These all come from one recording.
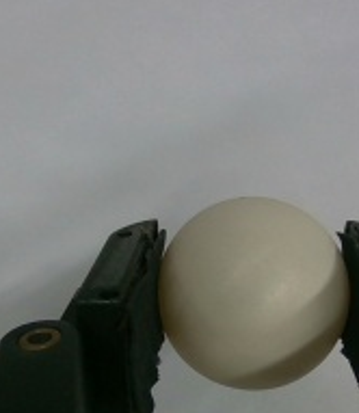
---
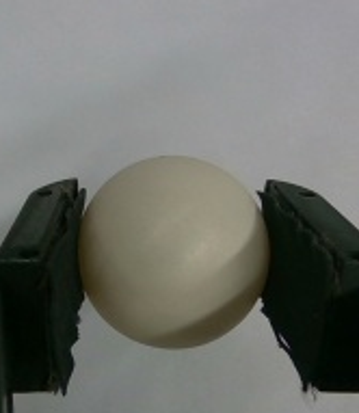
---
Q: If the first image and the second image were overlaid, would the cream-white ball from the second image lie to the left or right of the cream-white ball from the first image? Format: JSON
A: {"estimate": "left"}
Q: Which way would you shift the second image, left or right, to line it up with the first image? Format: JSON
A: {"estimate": "right"}
